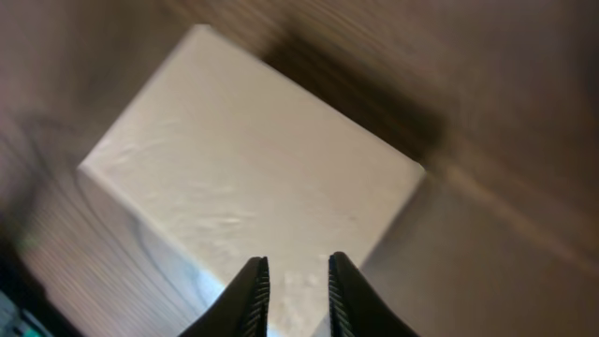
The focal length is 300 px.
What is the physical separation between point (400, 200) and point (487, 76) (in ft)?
0.561

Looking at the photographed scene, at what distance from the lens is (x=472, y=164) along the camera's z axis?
0.277 m

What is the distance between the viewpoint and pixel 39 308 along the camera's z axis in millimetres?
378

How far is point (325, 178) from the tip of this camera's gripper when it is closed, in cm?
11.5

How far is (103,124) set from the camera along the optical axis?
0.369m

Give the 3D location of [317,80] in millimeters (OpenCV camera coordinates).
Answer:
(21, -89, 310)

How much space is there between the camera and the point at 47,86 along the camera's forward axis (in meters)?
0.390

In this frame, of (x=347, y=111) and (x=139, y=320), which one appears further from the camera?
(x=139, y=320)

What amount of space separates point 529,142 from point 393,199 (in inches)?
6.57

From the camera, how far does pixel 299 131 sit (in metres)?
0.210

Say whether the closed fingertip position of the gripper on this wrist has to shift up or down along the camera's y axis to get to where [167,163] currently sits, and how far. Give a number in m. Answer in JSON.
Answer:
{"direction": "up", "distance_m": 0.037}

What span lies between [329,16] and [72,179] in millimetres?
365

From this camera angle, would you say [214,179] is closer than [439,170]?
Yes

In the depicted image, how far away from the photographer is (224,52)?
0.739ft

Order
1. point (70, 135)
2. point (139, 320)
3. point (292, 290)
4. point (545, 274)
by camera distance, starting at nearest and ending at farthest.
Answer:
point (292, 290), point (545, 274), point (139, 320), point (70, 135)

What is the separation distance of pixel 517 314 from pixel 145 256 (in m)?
0.382

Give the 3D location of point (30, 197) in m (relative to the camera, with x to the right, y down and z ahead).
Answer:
(-0.348, 0.040, 0.393)

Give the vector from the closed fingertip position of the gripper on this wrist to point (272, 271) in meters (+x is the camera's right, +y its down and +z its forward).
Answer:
(-0.016, 0.036, 0.110)

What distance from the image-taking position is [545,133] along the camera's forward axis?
26.4 centimetres

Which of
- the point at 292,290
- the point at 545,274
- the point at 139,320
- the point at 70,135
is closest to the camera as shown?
the point at 292,290

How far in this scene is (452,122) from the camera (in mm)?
281

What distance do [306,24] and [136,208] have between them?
0.781ft

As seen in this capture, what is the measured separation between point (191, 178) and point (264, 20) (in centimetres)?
20.5

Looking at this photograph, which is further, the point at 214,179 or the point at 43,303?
the point at 43,303

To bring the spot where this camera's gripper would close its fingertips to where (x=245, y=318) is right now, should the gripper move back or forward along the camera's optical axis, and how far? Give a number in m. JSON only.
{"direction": "back", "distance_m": 0.034}

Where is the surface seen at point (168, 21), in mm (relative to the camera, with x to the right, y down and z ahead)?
(-150, -169, 351)

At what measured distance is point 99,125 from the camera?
0.370 m
